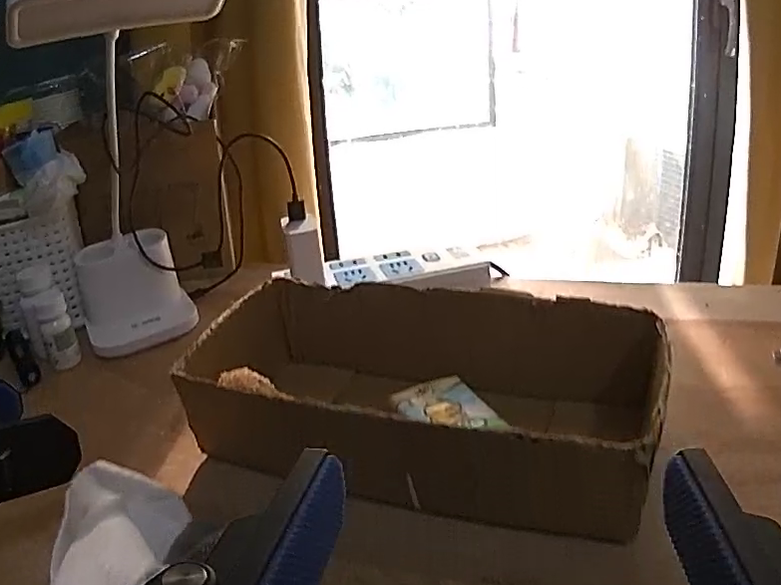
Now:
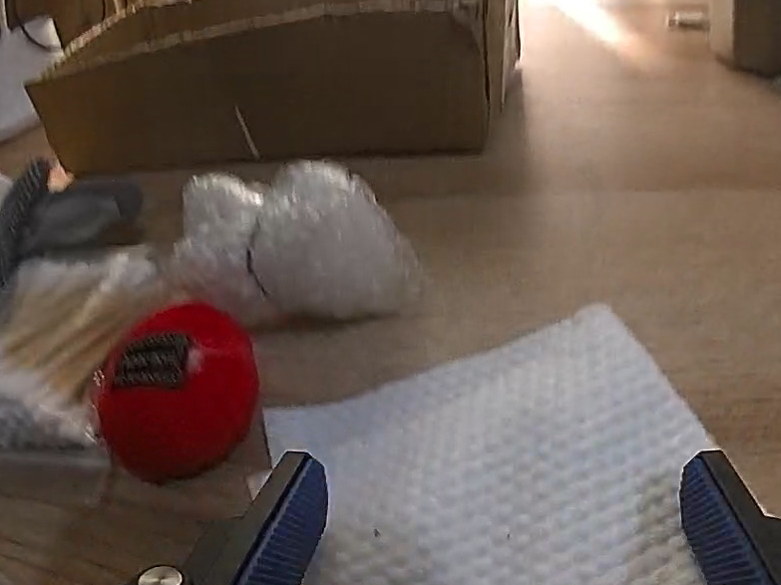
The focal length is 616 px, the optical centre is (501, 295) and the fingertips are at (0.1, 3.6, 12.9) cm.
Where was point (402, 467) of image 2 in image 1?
out of view
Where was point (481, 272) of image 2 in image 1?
out of view
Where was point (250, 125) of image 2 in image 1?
[418, 488]
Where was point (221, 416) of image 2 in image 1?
out of view
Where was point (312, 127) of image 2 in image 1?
[480, 502]
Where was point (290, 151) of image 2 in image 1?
[456, 513]
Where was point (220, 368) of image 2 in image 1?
out of view
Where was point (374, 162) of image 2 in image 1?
[533, 539]
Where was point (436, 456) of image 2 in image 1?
out of view
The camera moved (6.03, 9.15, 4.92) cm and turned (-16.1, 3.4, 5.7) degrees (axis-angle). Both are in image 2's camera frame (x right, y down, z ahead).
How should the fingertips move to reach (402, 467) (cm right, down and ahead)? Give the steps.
In image 1: out of view, so can't triangulate
Depth by eye ≈ 13.3 cm
Right of the camera ≈ -2.2 cm
Down from the camera ≈ 3.9 cm
From the fingertips = (right, down, depth) - fingertips = (-2.2, 3.9, 13.3) - (0.1, 3.6, 12.9) = (-2.3, 0.3, 0.4) cm
Is that point where the fingertips would close? maybe
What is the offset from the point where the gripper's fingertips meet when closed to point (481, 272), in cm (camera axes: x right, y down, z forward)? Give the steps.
In image 1: out of view, so can't triangulate
Depth by eye ≈ 19.5 cm
Right of the camera = (x - centre x) · depth / focal length = (481 - 501) · 19.5 / 616 = -0.6 cm
Down from the camera = (y - centre y) · depth / focal length = (272 - 295) · 19.5 / 616 = -0.7 cm
From the fingertips = (right, down, depth) - fingertips = (-0.6, -0.7, 19.5) - (0.1, 3.6, 12.9) = (-0.7, -4.3, 6.6) cm
Is that point where the fingertips would close? no
